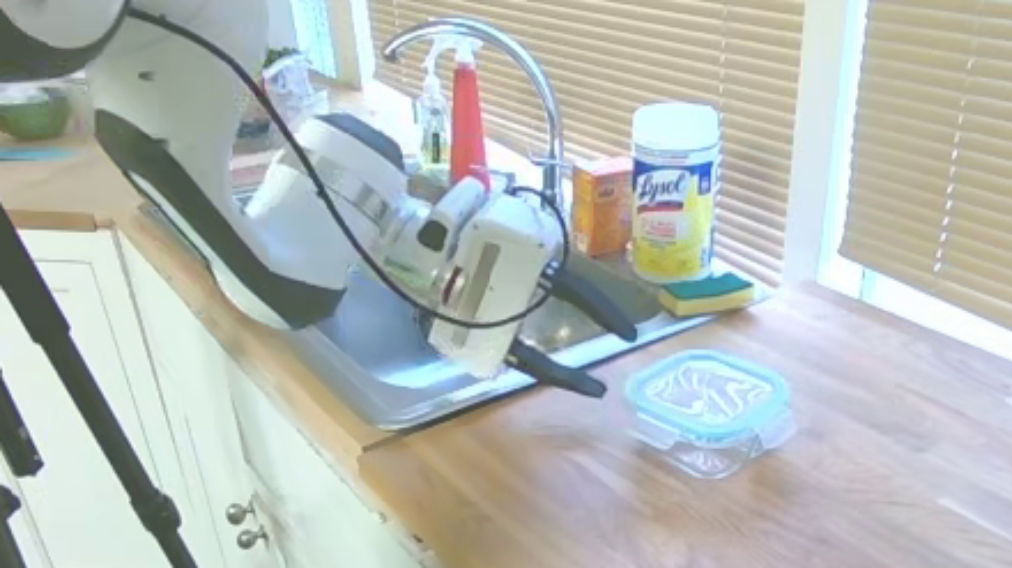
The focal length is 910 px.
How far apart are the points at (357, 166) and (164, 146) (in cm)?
17.7
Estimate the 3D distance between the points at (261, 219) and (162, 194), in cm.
12.0
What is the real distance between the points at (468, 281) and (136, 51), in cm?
35.5
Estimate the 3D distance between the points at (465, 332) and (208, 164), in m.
0.32
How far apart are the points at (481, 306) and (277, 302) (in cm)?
19.3
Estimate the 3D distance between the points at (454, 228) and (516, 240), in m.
0.05
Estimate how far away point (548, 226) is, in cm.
76.9
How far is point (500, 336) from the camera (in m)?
0.85
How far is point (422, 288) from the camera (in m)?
0.80
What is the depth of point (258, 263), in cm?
66.0
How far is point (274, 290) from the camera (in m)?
0.68
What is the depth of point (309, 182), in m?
0.70
